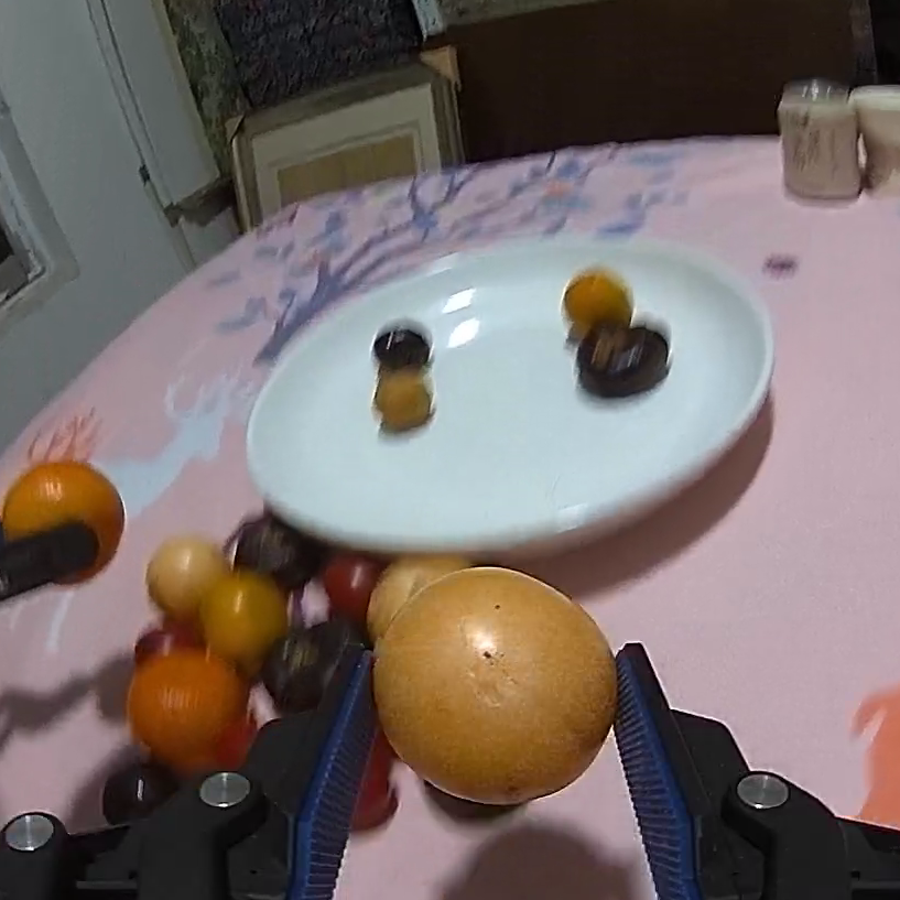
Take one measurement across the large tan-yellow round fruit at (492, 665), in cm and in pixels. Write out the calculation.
Real span ≈ 4.2 cm
Edges: (492, 567), (492, 805)
Span in the image = 805 − 567 = 238 px
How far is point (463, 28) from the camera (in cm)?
120.3
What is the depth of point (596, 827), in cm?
17.9
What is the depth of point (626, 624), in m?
0.233
